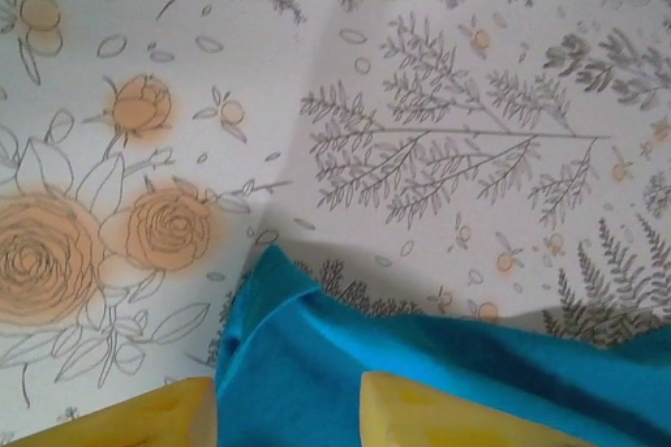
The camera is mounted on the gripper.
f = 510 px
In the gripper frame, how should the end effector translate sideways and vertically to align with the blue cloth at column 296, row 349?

4mm to the right, 44mm down

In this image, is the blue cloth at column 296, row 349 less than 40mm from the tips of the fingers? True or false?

false

